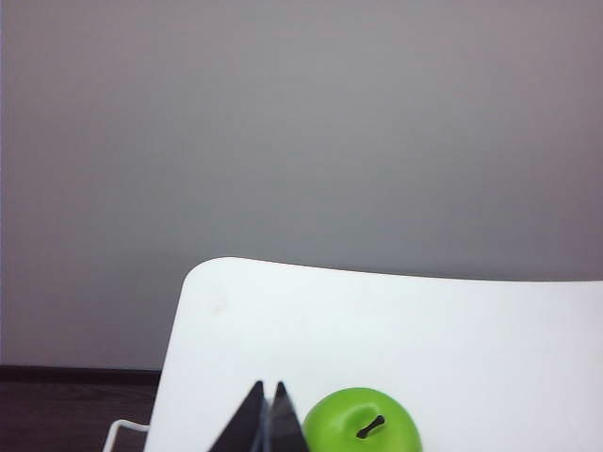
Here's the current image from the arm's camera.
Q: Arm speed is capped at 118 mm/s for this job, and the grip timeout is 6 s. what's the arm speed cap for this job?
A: 118 mm/s
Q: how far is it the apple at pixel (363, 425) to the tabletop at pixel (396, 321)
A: About 0.185 meters.
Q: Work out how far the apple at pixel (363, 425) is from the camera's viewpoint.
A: About 0.269 meters.
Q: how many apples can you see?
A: just one
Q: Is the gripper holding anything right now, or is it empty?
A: The gripper looks empty, with nothing held between its fingers.
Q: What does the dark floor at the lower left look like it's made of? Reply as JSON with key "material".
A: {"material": "wood or wood-look flooring"}
